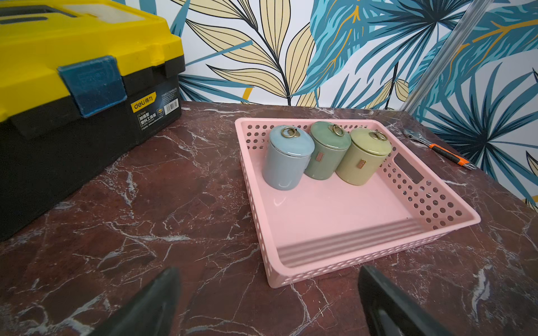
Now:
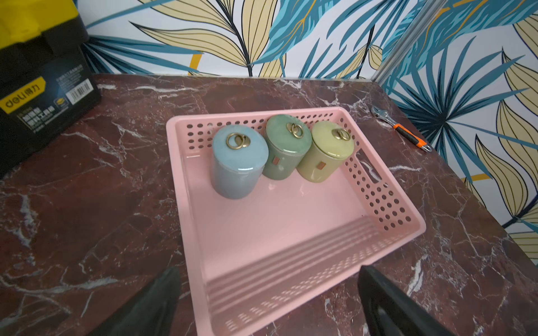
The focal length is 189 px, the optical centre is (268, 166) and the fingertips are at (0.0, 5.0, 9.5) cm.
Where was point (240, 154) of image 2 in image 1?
[292, 142]
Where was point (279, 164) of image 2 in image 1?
[322, 161]
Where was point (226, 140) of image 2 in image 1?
[280, 131]
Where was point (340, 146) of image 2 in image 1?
[378, 144]
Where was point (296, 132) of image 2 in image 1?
[337, 131]
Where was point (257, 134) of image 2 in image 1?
[304, 131]
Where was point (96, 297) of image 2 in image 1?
[174, 248]
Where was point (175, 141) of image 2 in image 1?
[242, 133]
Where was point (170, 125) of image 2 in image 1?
[238, 122]
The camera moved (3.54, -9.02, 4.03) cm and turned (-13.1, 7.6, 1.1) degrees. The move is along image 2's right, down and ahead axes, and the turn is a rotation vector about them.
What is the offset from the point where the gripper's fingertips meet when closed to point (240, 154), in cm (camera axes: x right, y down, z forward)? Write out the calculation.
In image 1: (292, 142)
Lens distortion: small
Without the rotation = (292, 142) rotated by (13.1, -7.6, -1.1) degrees = (266, 96)
Shift in y = 96 - 154 = -58 px
Pixels from centre = 96 - 166 = -70 px
Depth = (focal length · move down - pixels from centre · move ahead) / shift = (189 · (-9.02) - (-70) · 4.03) / (-58) = (-1704.78 - (-282.1)) / (-58) = -1422.68 / (-58) = 24.5 cm
Right of the camera = (x - centre x) · depth / focal length = (240 - 268) · 24.5 / 189 = -3.6 cm
Down from the camera = (y - centre y) · depth / focal length = (154 - 166) · 24.5 / 189 = -1.6 cm
Offset = (right, down, depth) - fingertips = (-3.6, -1.6, 24.5) - (0.0, 5.0, 9.5) = (-3.6, -6.6, 15.0) cm
If I closed now, would that point be between the fingertips? no
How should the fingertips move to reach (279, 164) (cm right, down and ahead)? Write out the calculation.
In image 1: (322, 161)
Lens distortion: small
Without the rotation = (322, 161) rotated by (13.1, -7.6, -1.1) degrees = (296, 117)
Shift in y = 117 - 164 = -47 px
Pixels from centre = 117 - 166 = -49 px
Depth = (focal length · move down - pixels from centre · move ahead) / shift = (189 · (-9.02) - (-49) · 4.03) / (-47) = (-1704.78 - (-197.47)) / (-47) = -1507.31 / (-47) = 32.1 cm
Right of the camera = (x - centre x) · depth / focal length = (279 - 268) · 32.1 / 189 = 1.9 cm
Down from the camera = (y - centre y) · depth / focal length = (164 - 166) · 32.1 / 189 = -0.3 cm
Offset = (right, down, depth) - fingertips = (1.9, -0.3, 32.1) - (0.0, 5.0, 9.5) = (1.9, -5.3, 22.6) cm
If I closed now, would that point be between the fingertips? no
